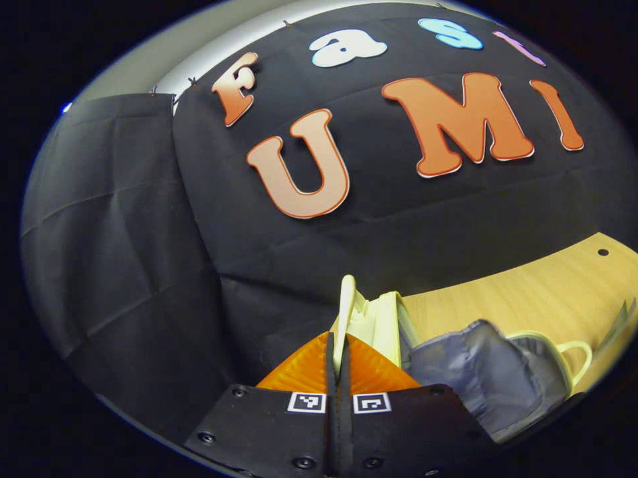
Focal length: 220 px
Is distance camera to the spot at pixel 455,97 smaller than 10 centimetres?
nope
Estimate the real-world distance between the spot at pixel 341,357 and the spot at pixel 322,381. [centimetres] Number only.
2.7
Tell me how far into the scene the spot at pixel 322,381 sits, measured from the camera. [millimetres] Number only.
79
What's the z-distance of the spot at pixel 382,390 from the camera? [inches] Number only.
2.7
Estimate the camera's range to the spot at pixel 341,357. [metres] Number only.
0.104
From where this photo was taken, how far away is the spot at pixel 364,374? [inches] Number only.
3.3
